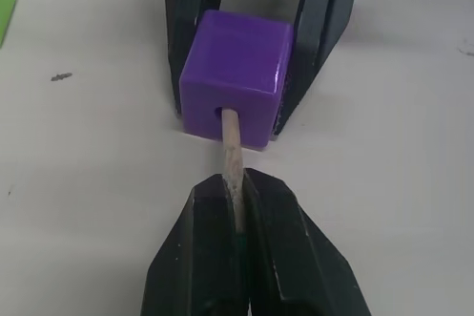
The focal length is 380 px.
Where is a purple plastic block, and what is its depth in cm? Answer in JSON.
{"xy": [235, 69], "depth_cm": 10.2}
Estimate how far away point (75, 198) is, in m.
0.108
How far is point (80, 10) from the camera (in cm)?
14.6
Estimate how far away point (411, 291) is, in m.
0.097
